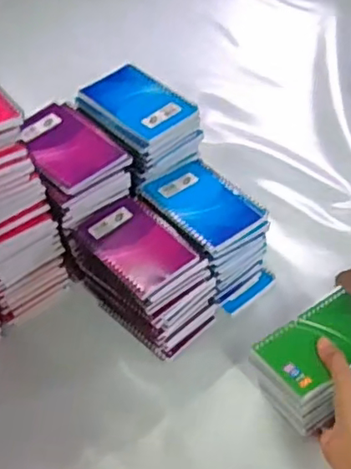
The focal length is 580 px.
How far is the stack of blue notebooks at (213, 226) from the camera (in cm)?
73.3
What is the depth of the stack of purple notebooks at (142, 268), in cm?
70.1
